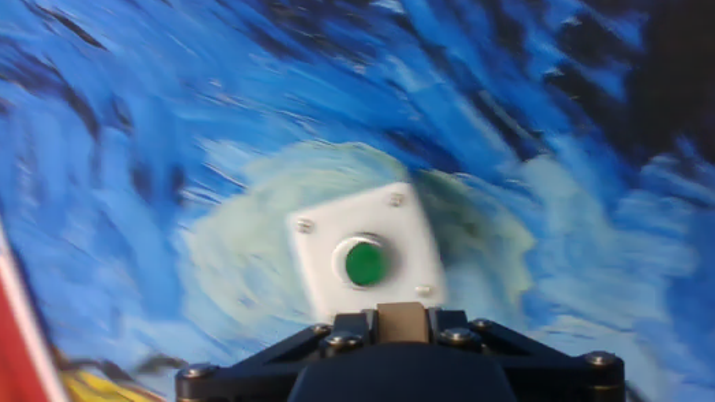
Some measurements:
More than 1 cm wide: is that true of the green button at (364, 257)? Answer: yes
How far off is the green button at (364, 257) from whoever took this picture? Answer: The distance from the camera to the green button at (364, 257) is 31.3 cm.
